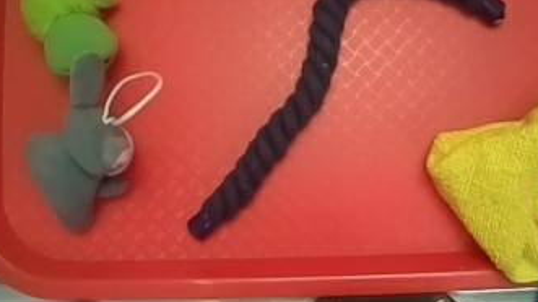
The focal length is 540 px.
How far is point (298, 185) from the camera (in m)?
0.284
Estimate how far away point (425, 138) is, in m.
0.286
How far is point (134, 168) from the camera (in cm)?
28.3
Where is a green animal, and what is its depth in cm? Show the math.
Location: (69, 20)
Edges: (23, 18), (101, 15)
Apparent size = sqrt((101 - 23)^2 + (18 - 15)^2) = 78 px
True size ≈ 4.0 cm
Depth = focal length * true size / apparent size = 540 * 4.0 / 78 = 27.7 cm
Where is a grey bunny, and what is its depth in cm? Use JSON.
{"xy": [77, 158], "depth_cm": 25.6}
